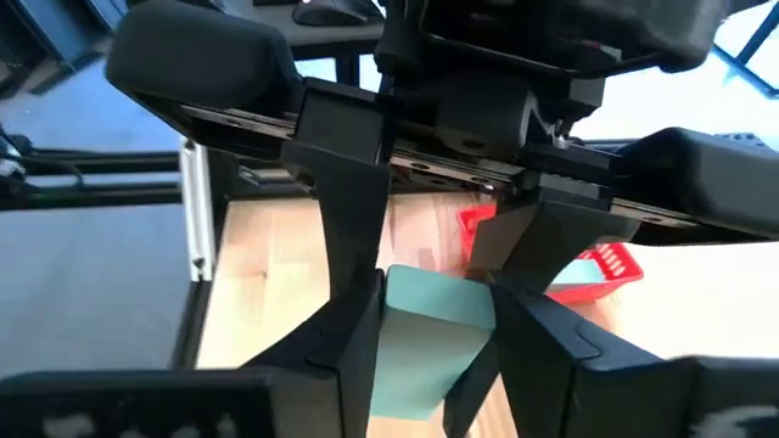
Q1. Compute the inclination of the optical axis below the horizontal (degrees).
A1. 50°

